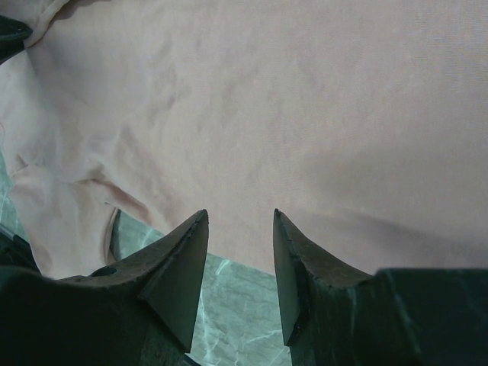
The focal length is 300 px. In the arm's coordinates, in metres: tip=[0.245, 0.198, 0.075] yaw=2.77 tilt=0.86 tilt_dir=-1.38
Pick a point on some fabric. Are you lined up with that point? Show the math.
Fabric: at (336, 113)
Where the gripper would land, going straight down: (294, 194)
Offset right in the image ≈ 0.027 m
Offset up in the image ≈ 0.052 m
Image right, in the arm's axes = (cos(yaw), sin(yaw)) = (cos(2.77), sin(2.77)) = (-0.932, 0.363)
Image up, in the arm's axes = (-sin(yaw), cos(yaw)) = (-0.363, -0.932)
Move = offset right · image right + offset up · image up = 0.027 · (-0.932, 0.363) + 0.052 · (-0.363, -0.932) = (-0.044, -0.039) m
Target = tip + move = (0.245, 0.198) + (-0.044, -0.039) = (0.201, 0.159) m
Distance to move = √((-0.044)² + (-0.039)²) = 0.059 m
Lined up (within 0.02 m)? 0.059 ≥ 0.02, so no
